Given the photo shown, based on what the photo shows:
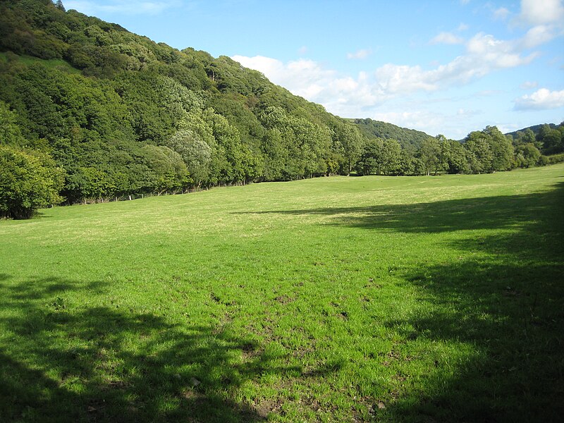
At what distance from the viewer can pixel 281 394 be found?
600 cm

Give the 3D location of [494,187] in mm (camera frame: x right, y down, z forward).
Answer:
(29534, -3282, 47375)

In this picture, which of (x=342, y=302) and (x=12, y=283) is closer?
(x=342, y=302)

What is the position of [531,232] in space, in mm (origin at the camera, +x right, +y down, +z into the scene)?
(12289, 1023, 16766)

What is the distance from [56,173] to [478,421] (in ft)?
205

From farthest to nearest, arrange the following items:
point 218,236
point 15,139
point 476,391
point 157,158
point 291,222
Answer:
point 157,158, point 15,139, point 291,222, point 218,236, point 476,391

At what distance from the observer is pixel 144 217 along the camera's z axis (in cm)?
3781

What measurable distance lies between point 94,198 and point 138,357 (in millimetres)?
72657

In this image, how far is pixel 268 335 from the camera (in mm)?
8180

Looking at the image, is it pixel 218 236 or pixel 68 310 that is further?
pixel 218 236

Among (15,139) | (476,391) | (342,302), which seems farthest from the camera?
(15,139)

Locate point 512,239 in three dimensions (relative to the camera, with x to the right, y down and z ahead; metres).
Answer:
(10.60, 1.28, 15.70)

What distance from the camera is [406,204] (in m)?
36.6

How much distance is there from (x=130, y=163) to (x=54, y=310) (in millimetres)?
71726

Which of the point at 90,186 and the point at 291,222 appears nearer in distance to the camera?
the point at 291,222

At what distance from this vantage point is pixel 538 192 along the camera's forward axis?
35219mm

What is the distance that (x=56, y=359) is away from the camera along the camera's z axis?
23.9 ft

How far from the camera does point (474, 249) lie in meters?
14.7

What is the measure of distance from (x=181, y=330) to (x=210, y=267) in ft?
20.4

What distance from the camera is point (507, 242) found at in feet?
49.6

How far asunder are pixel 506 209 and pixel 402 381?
80.6 ft

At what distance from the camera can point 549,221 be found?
62.1 feet

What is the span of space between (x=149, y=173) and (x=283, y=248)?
66182mm
